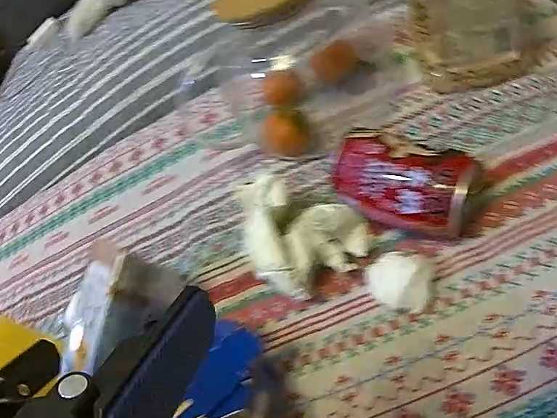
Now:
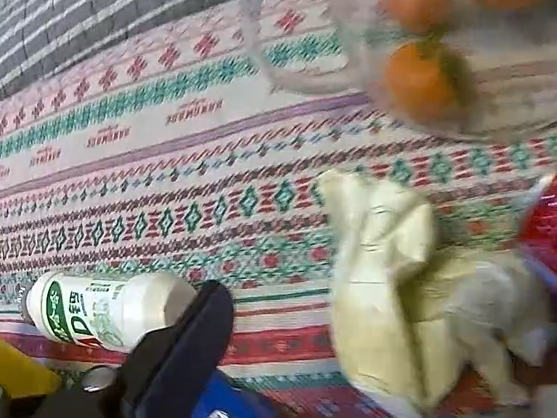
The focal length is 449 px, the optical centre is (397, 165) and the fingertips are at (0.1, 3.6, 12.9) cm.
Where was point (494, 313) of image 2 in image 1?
[324, 223]
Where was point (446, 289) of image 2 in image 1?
[300, 220]
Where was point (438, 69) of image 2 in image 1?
[292, 123]
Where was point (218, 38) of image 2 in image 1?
[166, 138]
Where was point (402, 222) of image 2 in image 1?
[270, 191]
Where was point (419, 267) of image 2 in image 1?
[282, 211]
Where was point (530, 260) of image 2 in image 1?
[347, 201]
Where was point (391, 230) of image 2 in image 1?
[264, 196]
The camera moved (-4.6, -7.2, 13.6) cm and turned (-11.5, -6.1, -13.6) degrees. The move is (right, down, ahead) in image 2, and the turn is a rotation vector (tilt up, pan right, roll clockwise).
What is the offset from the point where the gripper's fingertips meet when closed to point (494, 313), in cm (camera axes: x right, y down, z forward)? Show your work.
Same point in image 1: (324, 223)
Lens distortion: small
With the camera's turn undone = (324, 223) rotated by (11.5, 6.1, 13.6) degrees = (371, 120)
Parallax in y = 120 - 313 = -193 px
Pixels from centre = 120 - 165 = -45 px
Depth = (focal length * move down - pixels from centre * move ahead) / parallax = (449 * (-7.2) - (-45) * 13.6) / (-193) = (-3232.8 - (-612)) / (-193) = -2620.8 / (-193) = 13.6 cm
Right of the camera ~ 3.1 cm
Down from the camera ~ 4.7 cm
From the fingertips = (right, down, depth) - fingertips = (3.1, 4.7, 13.6) - (0.1, 3.6, 12.9) = (3.0, 1.1, 0.7) cm
Would the fingertips close on that exact spot? maybe
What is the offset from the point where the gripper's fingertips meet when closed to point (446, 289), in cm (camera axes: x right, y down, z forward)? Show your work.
Same point in image 1: (300, 220)
Lens distortion: small
With the camera's turn undone = (300, 220) rotated by (11.5, 6.1, 13.6) degrees = (349, 112)
Parallax in y = 112 - 289 = -177 px
Pixels from centre = 112 - 165 = -53 px
Depth = (focal length * move down - pixels from centre * move ahead) / parallax = (449 * (-7.2) - (-53) * 13.6) / (-177) = (-3232.8 - (-720.8)) / (-177) = -2512 / (-177) = 14.2 cm
Right of the camera = (x - centre x) * depth / focal length = (446 - 397) * 14.2 / 449 = 1.5 cm
Down from the camera = (y - centre y) * depth / focal length = (289 - 165) * 14.2 / 449 = 3.9 cm
From the fingertips = (right, down, depth) - fingertips = (1.5, 3.9, 14.2) - (0.1, 3.6, 12.9) = (1.4, 0.3, 1.3) cm
Would the fingertips close on that exact spot? maybe
